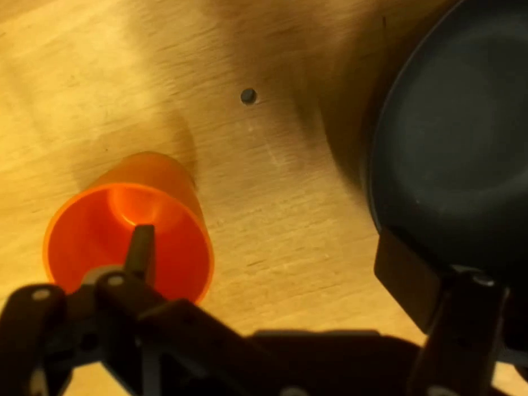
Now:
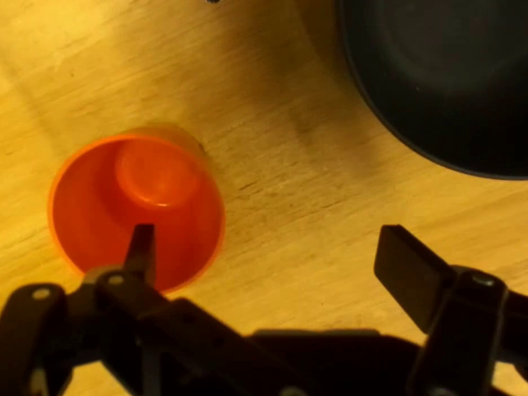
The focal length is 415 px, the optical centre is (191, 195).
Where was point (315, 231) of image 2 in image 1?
[311, 307]
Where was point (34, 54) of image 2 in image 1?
[72, 127]
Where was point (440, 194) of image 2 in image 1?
hidden
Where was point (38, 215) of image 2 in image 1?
hidden
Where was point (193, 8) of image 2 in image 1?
[228, 107]
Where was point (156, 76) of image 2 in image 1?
[186, 160]
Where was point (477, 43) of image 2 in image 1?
[473, 169]
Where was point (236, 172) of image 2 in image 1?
[246, 250]
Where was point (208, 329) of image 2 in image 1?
on the gripper
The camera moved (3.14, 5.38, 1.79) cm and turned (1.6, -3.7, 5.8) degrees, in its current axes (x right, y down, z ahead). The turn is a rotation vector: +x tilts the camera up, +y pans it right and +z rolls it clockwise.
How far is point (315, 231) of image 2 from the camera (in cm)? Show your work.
Match in image 1: (311, 307)
Lens distortion: small
Without the rotation = (311, 307) rotated by (-1.6, 3.7, -5.8) degrees = (353, 308)
Parallax in y = 308 - 231 = 77 px
Pixels from centre = 308 - 195 = 113 px
Depth = (focal length * move down - pixels from centre * move ahead) / parallax = (415 * 5.38 - 113 * 1.79) / 77 = (2232.7 - 202.27) / 77 = 2030.43 / 77 = 26.4 cm
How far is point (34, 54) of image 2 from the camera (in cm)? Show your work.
Match in image 1: (72, 127)
Lens distortion: small
Without the rotation = (72, 127) rotated by (-1.6, 3.7, -5.8) degrees = (95, 151)
Parallax in y = 151 - 54 = 97 px
Pixels from centre = 151 - 195 = -44 px
Depth = (focal length * move down - pixels from centre * move ahead) / parallax = (415 * 5.38 - (-44) * 1.79) / 97 = (2232.7 - (-78.76)) / 97 = 2311.46 / 97 = 23.8 cm
